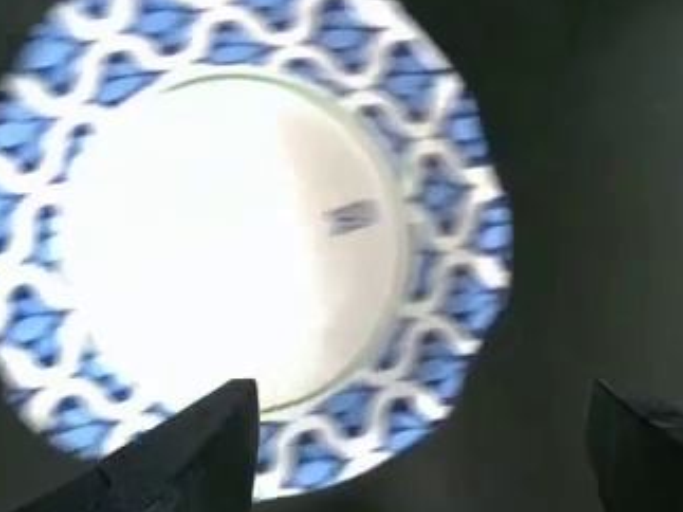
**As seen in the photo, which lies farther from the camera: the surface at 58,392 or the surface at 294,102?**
The surface at 294,102.

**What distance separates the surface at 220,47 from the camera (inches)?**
10.0 inches.

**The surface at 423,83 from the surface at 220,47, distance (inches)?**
2.9 inches.

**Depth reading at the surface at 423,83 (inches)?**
9.5 inches.

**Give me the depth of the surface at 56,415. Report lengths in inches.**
9.2 inches.

